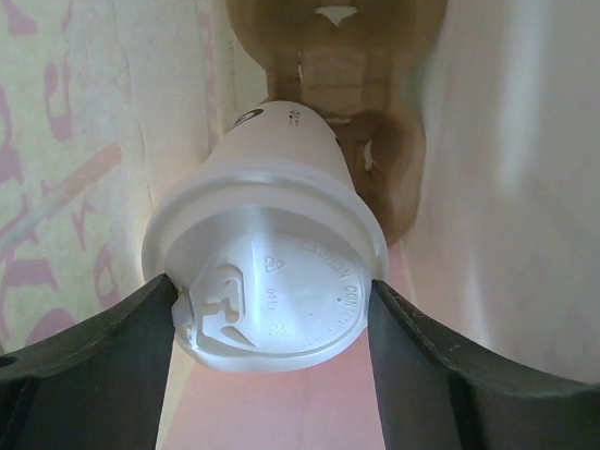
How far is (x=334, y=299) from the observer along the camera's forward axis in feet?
0.472

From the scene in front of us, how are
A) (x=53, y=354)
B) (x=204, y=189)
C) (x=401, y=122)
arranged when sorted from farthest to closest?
(x=401, y=122), (x=204, y=189), (x=53, y=354)

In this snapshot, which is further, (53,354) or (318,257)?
(318,257)

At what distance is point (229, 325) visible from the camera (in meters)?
0.143

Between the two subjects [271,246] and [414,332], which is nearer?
[414,332]

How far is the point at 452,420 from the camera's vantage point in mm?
67

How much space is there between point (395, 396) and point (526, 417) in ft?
0.190

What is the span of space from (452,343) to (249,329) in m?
0.075

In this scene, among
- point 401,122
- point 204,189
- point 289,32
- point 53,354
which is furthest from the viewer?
point 401,122

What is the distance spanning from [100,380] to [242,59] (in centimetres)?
19.2

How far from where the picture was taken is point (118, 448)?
89 millimetres

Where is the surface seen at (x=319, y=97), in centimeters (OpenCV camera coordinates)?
(1.1, -6.9, 23.3)

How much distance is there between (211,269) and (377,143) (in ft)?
0.485

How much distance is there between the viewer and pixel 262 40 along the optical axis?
8.52 inches

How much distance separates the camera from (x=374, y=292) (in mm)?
132

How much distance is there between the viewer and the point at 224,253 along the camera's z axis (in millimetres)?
135

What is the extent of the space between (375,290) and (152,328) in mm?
66

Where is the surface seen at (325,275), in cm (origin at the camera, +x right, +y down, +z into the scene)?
(0.8, 1.6, 14.0)

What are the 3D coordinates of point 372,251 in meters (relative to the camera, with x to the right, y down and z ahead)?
(0.024, 0.009, 0.143)

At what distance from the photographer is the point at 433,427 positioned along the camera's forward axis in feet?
0.250

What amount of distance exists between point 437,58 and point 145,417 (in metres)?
0.212

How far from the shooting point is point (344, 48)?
0.220m

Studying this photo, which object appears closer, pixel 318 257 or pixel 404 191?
pixel 318 257
